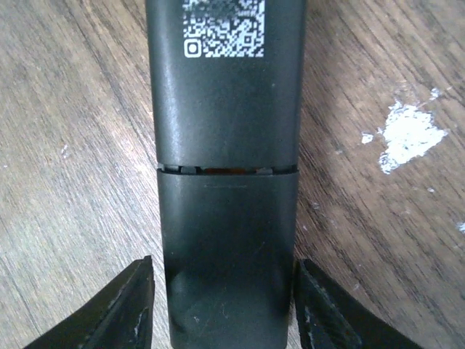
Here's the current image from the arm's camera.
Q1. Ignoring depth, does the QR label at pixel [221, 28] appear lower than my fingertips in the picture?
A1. no

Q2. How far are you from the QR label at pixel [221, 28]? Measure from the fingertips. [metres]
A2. 0.074 metres

